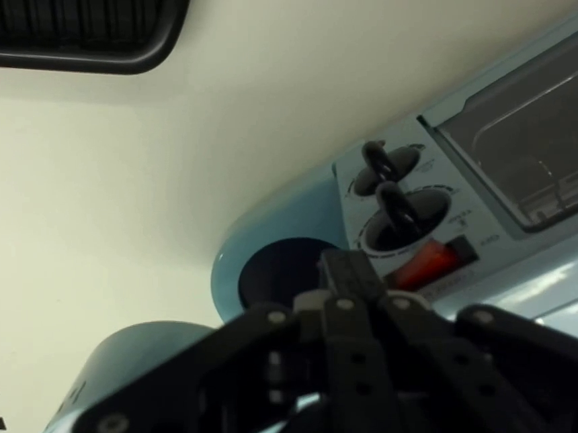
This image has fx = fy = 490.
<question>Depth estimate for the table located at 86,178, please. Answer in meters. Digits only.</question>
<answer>0.354</answer>
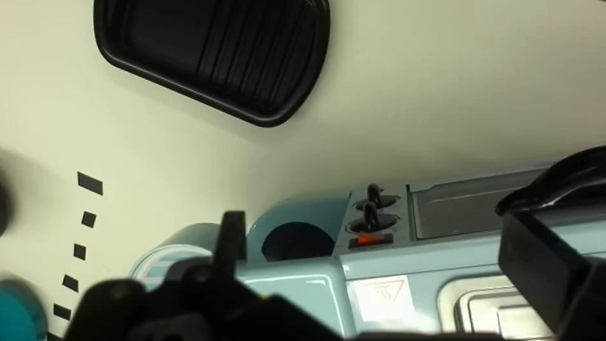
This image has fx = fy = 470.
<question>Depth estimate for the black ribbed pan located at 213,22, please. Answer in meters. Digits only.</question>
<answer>0.506</answer>
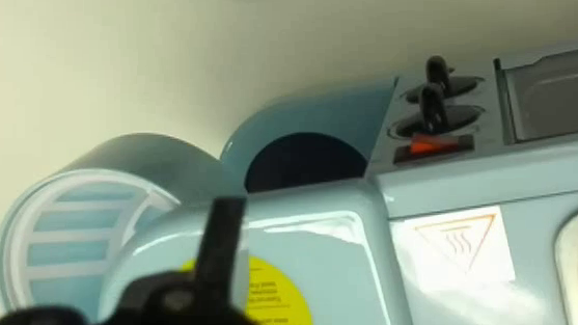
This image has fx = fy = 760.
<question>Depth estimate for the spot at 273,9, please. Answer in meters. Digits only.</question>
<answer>0.477</answer>
